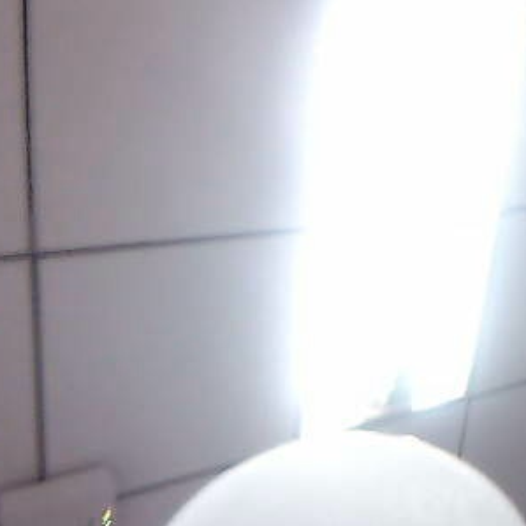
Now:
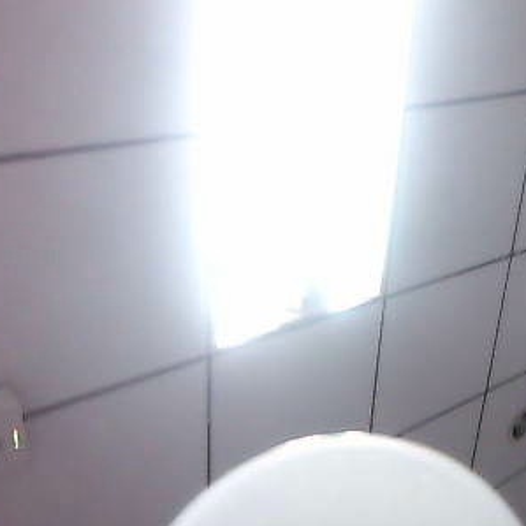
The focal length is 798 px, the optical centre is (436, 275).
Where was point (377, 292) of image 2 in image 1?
[462, 392]
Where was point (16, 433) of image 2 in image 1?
[108, 514]
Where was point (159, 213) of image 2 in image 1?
[262, 304]
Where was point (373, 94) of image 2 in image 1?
[473, 197]
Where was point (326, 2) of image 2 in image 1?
[435, 111]
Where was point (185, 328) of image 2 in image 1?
[276, 417]
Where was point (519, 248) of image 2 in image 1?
out of view
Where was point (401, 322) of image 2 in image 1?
[486, 424]
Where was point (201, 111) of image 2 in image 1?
[311, 209]
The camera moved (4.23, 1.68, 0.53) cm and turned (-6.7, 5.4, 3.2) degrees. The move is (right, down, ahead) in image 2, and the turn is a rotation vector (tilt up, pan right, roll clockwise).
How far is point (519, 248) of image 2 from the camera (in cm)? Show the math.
In image 1: out of view, so can't triangulate
Depth by eye ≈ 279.3 cm
